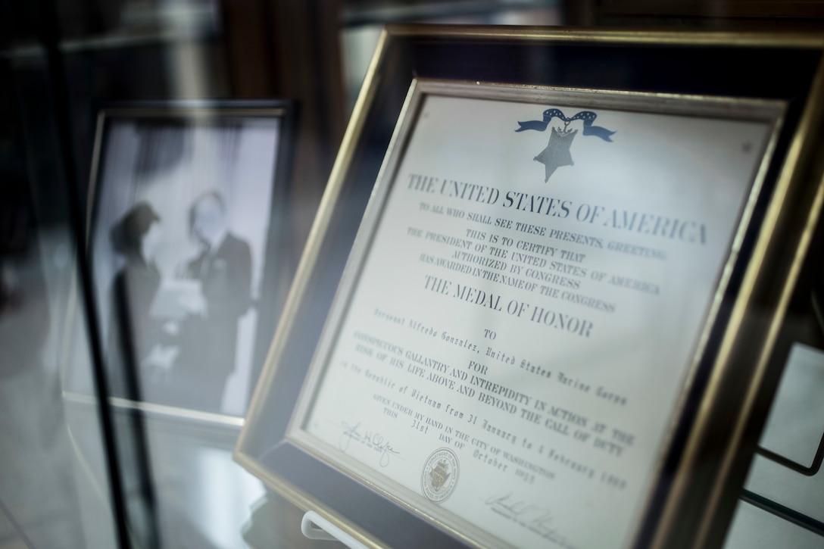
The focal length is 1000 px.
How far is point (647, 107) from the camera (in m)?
0.559
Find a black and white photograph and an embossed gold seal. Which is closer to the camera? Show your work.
Black and white photograph: at (186, 251), depth ≈ 85.2 cm
Embossed gold seal: at (439, 475), depth ≈ 58.9 cm
Comparison: 58.9 < 85.2
Closer to the camera: embossed gold seal
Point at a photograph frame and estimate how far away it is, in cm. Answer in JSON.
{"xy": [162, 196], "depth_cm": 87.6}
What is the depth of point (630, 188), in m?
0.558
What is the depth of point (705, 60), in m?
0.539
